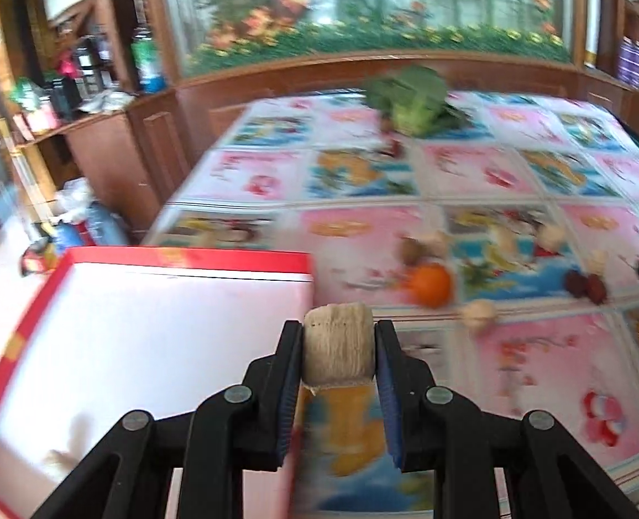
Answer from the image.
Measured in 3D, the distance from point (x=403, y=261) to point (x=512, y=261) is 10.0 cm.
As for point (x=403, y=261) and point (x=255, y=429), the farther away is point (x=403, y=261).
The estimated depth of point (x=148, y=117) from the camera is 123.6 cm.
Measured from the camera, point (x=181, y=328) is 24.6 cm away.
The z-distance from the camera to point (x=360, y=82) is 118.8 cm.
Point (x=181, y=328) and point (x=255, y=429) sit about 19.7 cm from each other.
